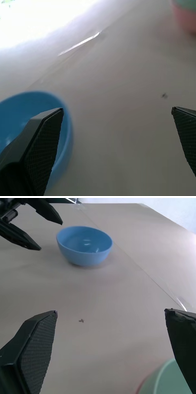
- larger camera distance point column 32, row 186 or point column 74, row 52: Point column 74, row 52
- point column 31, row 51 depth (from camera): 376 mm
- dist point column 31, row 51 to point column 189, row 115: 375 mm
